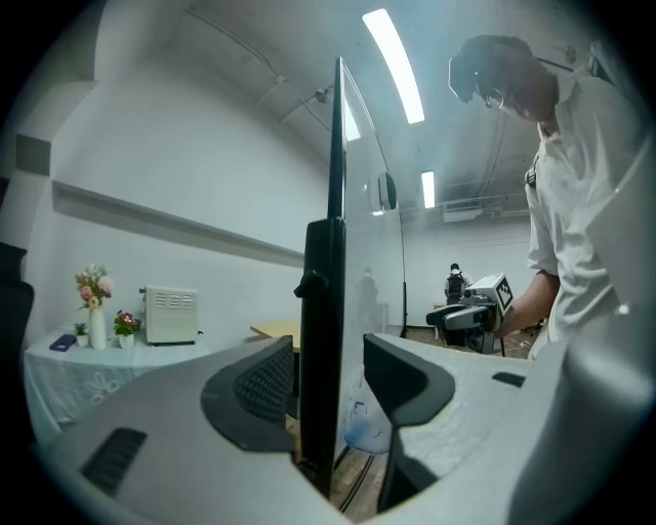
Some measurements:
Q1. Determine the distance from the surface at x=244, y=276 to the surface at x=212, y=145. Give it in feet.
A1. about 4.0 feet

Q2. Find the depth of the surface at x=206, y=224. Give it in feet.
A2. about 3.3 feet

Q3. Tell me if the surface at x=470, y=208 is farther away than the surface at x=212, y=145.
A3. yes

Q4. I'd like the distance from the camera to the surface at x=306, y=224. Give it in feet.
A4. about 6.5 feet

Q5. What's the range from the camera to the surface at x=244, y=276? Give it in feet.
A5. about 4.4 feet

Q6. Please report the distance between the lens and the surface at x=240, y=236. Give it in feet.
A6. about 4.1 feet

